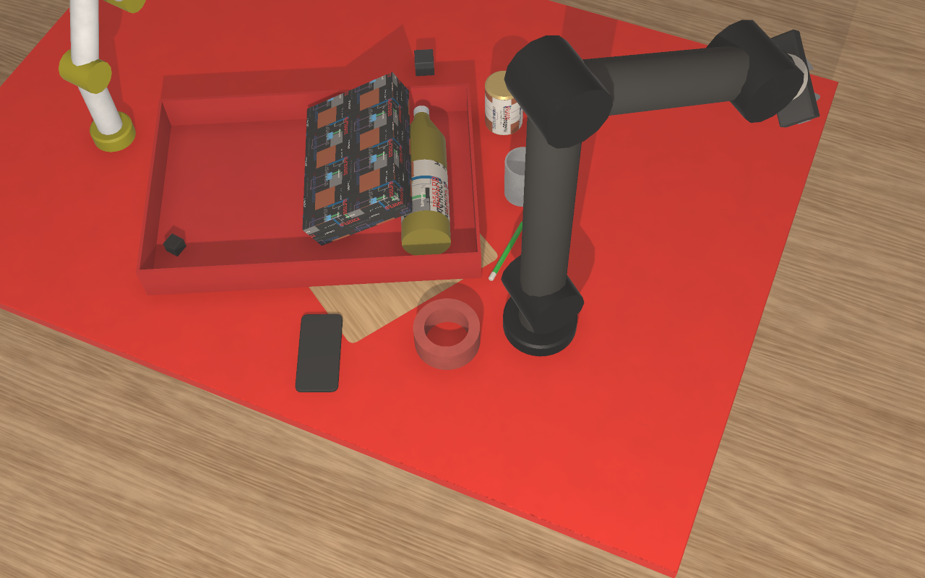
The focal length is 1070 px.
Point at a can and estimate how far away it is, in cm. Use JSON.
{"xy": [501, 106], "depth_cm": 202.4}
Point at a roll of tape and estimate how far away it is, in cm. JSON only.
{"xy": [441, 315], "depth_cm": 185.6}
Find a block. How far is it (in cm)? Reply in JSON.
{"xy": [424, 62], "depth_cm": 215.4}
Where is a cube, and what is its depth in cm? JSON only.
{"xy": [174, 245], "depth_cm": 194.1}
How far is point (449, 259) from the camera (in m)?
1.87
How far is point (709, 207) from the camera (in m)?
2.00
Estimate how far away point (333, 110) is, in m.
2.03
